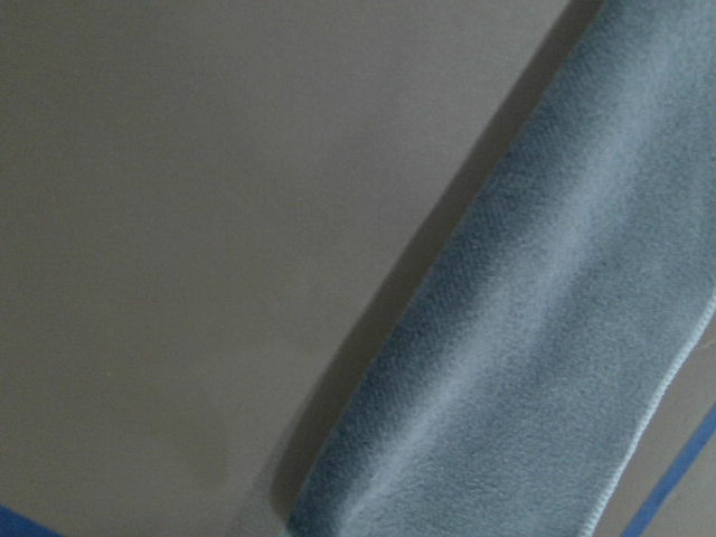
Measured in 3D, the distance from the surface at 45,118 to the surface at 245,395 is 0.101m.
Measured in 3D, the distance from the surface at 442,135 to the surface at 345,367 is 0.086m.
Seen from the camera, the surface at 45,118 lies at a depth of 0.143m.
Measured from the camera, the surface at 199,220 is 0.159m away.
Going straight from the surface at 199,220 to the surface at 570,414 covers 0.163m.
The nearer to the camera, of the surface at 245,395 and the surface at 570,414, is the surface at 245,395.
